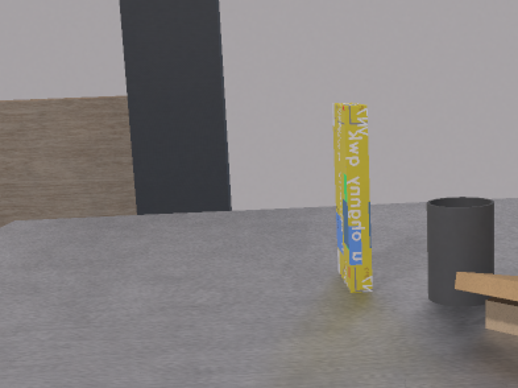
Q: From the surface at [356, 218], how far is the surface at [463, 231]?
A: 13 cm
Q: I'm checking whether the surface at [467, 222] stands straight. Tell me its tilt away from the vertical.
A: 0°
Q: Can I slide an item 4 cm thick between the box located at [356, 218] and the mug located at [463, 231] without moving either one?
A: Yep
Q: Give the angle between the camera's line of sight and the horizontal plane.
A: 8°
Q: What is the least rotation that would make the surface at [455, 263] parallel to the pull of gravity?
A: 0°
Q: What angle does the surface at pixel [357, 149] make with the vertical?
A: 0°
